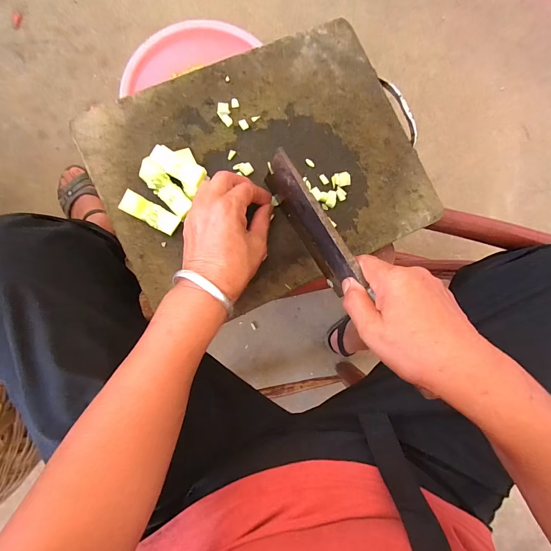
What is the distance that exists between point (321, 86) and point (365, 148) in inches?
3.64

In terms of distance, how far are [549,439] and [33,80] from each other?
3.499 ft

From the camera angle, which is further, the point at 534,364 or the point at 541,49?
the point at 541,49

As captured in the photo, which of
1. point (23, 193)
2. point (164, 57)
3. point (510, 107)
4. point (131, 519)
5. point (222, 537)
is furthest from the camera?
point (510, 107)

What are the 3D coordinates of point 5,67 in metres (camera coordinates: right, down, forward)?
(-0.626, -0.483, 0.732)

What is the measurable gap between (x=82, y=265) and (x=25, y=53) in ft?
2.569

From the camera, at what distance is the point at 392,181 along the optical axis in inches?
14.98

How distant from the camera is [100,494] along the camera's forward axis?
0.657 ft

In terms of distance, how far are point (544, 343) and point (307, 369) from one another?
470 millimetres

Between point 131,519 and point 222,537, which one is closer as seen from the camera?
point 131,519

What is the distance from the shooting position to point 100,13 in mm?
754

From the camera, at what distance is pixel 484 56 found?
0.824 m

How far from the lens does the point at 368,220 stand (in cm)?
37.3

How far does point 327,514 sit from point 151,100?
444 millimetres

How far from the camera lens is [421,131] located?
81.7cm

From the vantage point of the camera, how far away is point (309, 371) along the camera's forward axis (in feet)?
2.457

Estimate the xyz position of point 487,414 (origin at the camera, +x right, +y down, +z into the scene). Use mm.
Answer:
(135, 89, 201)

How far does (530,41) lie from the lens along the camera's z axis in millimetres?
832

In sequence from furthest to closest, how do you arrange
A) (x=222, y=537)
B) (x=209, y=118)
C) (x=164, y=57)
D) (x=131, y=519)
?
1. (x=164, y=57)
2. (x=209, y=118)
3. (x=222, y=537)
4. (x=131, y=519)

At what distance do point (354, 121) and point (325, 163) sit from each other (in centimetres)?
6.6

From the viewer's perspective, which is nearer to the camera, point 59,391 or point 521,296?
point 59,391

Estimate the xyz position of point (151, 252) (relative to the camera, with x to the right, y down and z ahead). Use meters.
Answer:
(-0.135, -0.026, 0.346)

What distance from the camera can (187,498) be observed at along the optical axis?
0.970 ft
